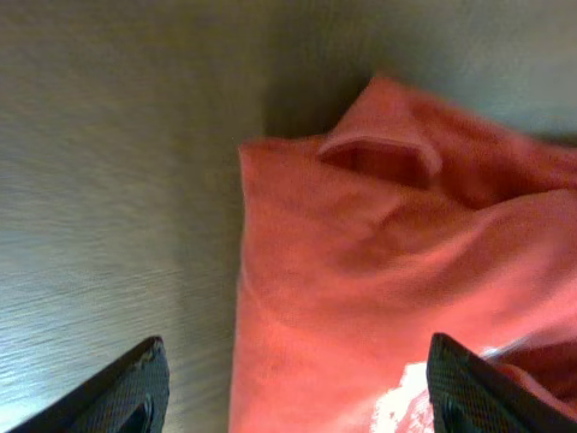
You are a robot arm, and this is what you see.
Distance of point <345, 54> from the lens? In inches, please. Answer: 6.0
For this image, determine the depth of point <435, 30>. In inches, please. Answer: 6.3
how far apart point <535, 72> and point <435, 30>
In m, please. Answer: 0.059
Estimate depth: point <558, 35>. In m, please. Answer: 0.174
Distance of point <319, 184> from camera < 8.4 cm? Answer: no
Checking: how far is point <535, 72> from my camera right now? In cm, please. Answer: 17.8
